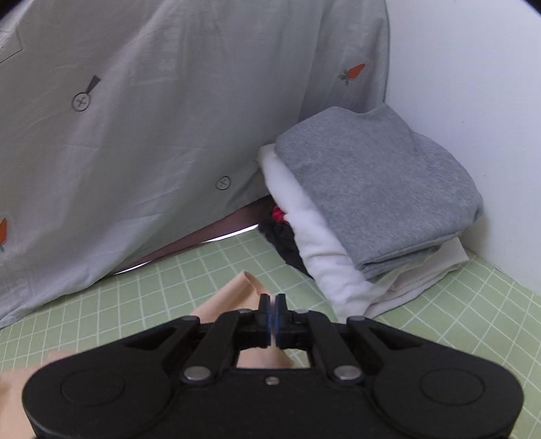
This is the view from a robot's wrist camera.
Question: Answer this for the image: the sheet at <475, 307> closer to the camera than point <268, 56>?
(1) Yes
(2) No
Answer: 1

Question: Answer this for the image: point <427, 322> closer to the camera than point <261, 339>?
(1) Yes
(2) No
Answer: 2

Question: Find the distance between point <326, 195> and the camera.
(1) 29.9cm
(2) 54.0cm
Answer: 1

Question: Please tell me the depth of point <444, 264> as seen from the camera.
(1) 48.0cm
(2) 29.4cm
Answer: 2

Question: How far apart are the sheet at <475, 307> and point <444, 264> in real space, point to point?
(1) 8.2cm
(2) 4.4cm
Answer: 1

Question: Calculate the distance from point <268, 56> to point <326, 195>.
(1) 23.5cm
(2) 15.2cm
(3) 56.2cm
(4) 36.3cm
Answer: 1

